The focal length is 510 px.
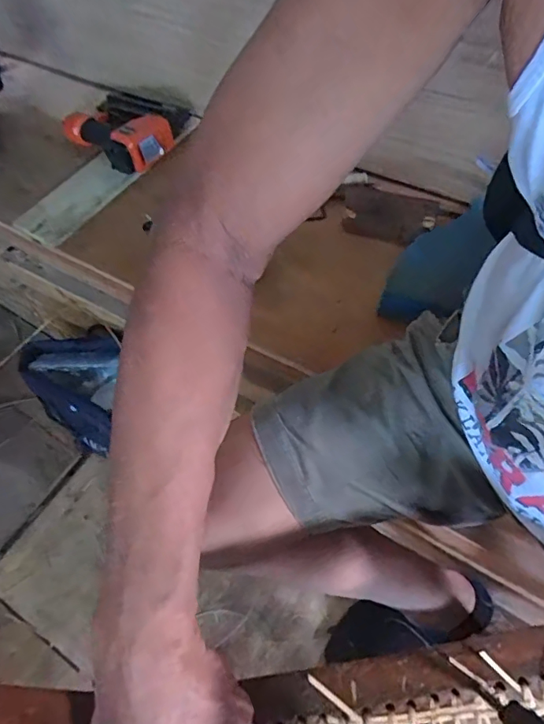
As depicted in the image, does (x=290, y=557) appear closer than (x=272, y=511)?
No

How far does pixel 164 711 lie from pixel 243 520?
22.1 cm

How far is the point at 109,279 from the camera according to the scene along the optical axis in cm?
74.8

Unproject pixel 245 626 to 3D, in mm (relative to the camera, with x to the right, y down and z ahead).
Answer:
(-39, 388, 752)

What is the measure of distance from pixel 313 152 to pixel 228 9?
24.67 inches

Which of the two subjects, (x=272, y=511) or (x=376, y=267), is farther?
(x=376, y=267)

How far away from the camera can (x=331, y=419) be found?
467mm

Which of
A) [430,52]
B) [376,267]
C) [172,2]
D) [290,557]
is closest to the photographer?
[430,52]

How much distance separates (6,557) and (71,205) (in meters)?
0.564

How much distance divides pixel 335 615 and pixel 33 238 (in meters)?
0.730

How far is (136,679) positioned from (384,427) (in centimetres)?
28.8

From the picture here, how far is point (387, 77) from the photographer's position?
22.0 centimetres

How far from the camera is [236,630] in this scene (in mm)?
747

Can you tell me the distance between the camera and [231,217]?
276mm

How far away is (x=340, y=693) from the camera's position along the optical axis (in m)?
0.344

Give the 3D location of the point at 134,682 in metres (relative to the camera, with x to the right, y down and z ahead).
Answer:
(-0.067, 0.155, 0.249)

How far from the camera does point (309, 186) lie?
0.261 m

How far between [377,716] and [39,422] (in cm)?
78.7

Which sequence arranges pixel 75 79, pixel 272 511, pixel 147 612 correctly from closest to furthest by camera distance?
pixel 147 612 → pixel 272 511 → pixel 75 79

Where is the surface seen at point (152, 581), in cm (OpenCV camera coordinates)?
(-6.0, 11.1, 25.7)

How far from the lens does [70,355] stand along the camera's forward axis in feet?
2.564

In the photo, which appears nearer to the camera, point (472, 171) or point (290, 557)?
point (290, 557)

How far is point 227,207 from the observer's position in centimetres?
27.3
